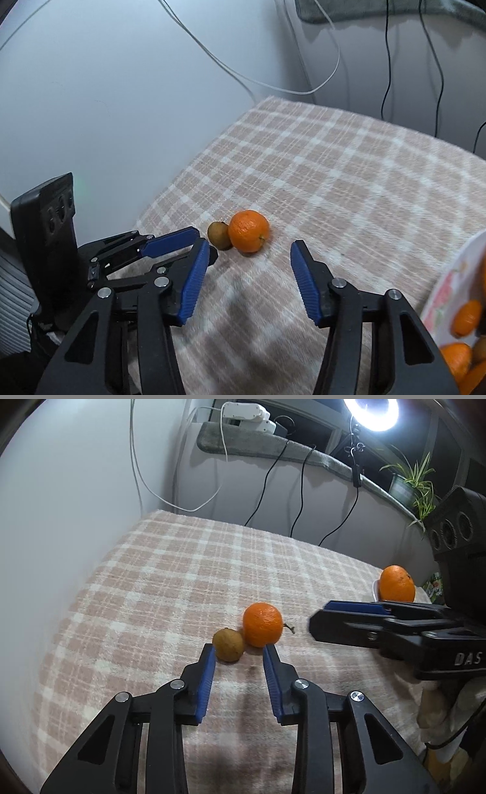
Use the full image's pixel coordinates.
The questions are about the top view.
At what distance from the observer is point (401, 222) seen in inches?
5.19

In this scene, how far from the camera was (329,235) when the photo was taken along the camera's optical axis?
16.0 cm

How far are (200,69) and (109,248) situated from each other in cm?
28.5

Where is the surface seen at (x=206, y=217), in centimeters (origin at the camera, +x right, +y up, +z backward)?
(-4.3, -2.4, -23.3)

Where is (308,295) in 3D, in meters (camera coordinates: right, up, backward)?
(0.029, -0.044, -0.078)

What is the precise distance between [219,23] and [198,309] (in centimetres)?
41.0

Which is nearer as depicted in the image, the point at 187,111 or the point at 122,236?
the point at 122,236

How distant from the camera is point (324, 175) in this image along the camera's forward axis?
198 millimetres

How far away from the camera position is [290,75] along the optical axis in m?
0.394

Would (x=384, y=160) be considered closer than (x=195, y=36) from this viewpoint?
Yes

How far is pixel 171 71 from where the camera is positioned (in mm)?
242

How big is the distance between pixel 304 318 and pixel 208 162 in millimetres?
247

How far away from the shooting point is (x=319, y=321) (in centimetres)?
6.1

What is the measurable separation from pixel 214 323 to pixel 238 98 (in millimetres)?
350

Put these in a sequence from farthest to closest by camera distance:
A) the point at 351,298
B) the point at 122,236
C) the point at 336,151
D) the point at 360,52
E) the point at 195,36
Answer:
the point at 360,52 > the point at 195,36 > the point at 336,151 > the point at 122,236 > the point at 351,298

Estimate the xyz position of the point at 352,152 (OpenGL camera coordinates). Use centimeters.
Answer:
(12.3, 5.1, -19.8)

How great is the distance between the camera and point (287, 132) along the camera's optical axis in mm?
266

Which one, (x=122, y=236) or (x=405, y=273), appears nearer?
(x=405, y=273)

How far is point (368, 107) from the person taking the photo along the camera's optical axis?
361mm

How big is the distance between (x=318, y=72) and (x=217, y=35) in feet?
0.861

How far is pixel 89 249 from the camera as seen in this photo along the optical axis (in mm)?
153

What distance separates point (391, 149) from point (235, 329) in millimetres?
241

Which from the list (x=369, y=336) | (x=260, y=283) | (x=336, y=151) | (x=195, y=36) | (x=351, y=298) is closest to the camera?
(x=351, y=298)
